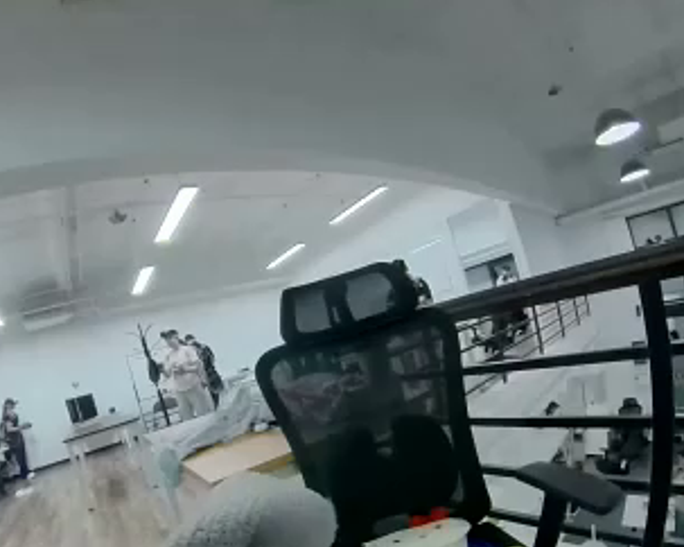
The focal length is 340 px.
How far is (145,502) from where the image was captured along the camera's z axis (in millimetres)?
2080

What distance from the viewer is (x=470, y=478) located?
2.532 ft

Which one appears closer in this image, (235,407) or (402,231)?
(235,407)

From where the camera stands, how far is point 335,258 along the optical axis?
5.859m

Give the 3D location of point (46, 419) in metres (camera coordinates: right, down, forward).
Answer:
(-4.074, 1.837, 3.265)

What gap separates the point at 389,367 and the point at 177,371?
341.5cm

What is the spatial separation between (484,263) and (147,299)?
16.283 ft

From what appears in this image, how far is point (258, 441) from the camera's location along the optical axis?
90.2 centimetres

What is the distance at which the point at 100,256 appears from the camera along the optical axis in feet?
12.570

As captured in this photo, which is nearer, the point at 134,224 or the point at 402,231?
the point at 134,224

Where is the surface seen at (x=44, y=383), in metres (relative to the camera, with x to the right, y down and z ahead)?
(-4.123, 1.305, 3.417)

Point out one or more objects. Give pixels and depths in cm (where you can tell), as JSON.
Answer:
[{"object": "grey cloth", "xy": [240, 543]}, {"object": "black office chair", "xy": [382, 414], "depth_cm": 81.0}]

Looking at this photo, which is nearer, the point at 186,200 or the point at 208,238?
the point at 186,200

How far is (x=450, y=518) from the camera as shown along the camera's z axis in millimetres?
726

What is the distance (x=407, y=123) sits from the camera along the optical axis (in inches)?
120.46

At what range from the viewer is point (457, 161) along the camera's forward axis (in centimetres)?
362.4

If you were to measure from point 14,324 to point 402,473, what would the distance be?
5.422m

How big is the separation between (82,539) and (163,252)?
3836 millimetres
